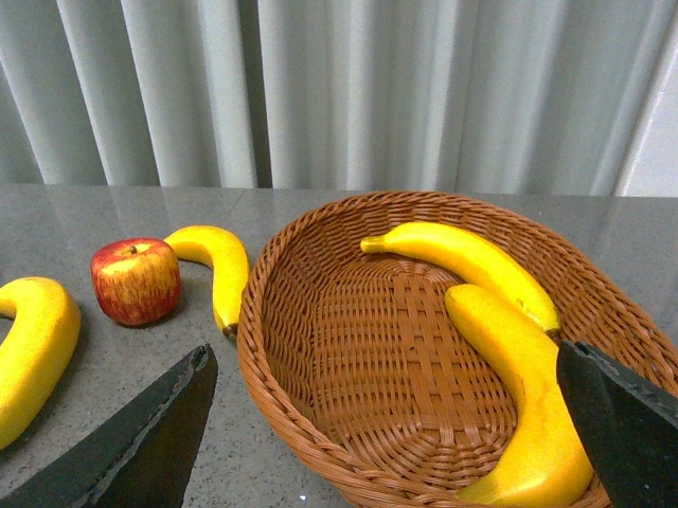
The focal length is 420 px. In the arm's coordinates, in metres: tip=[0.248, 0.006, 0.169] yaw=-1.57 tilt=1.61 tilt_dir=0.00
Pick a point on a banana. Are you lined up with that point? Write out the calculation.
Banana: pixel (217, 265)
Going straight down, the gripper lands: below the image
Error right in the image: about -0.121 m
Error up in the image: about 0.258 m
Image right, in the arm's axes = (cos(yaw), sin(yaw)) = (cos(-1.57), sin(-1.57)) = (0.001, -1.000)
Image up, in the arm's axes = (-sin(yaw), cos(yaw)) = (1.000, 0.001)
Move = error right * image right + error up * image up = -0.121 * (0.001, -1.000) + 0.258 * (1.000, 0.001) = (0.258, 0.121) m
Goal = tip + move = (0.248, 0.006) + (0.258, 0.121) = (0.506, 0.127) m
Length of the move = sqrt(0.258^2 + 0.121^2) = 0.285 m
Lined up (within 0.02 m)? 0.285 >= 0.02, so no
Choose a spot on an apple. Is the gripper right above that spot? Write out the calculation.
Apple: pixel (134, 278)
Going straight down, the gripper lands: below the image
Error right in the image: about -0.173 m
Error up in the image: about 0.208 m
Image right, in the arm's axes = (cos(yaw), sin(yaw)) = (cos(-1.57), sin(-1.57)) = (0.001, -1.000)
Image up, in the arm's axes = (-sin(yaw), cos(yaw)) = (1.000, 0.001)
Move = error right * image right + error up * image up = -0.173 * (0.001, -1.000) + 0.208 * (1.000, 0.001) = (0.208, 0.173) m
Goal = tip + move = (0.248, 0.006) + (0.208, 0.173) = (0.456, 0.179) m
Length of the move = sqrt(0.208^2 + 0.173^2) = 0.271 m
Lined up (within 0.02 m)? 0.271 >= 0.02, so no
